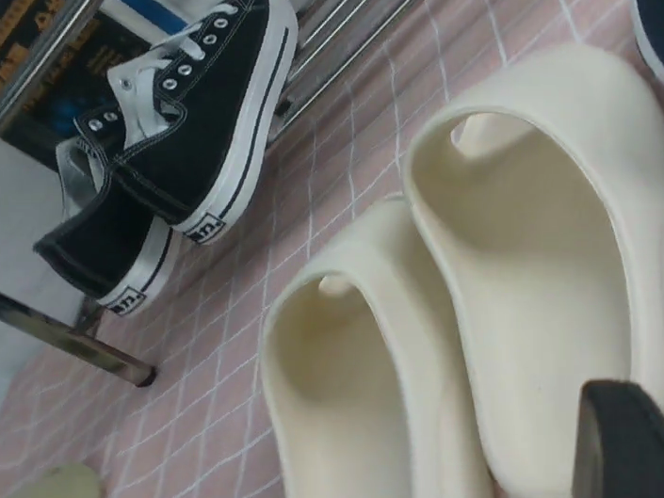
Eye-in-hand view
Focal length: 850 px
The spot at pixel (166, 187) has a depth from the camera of 53 cm.
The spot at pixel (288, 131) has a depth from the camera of 75 cm.
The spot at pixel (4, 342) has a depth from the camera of 104 cm.
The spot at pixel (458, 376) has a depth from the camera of 36 cm.
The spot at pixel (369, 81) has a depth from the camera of 67 cm.
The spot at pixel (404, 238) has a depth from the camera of 39 cm.
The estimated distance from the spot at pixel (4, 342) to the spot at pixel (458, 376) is 81 cm.
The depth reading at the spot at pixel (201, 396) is 61 cm.
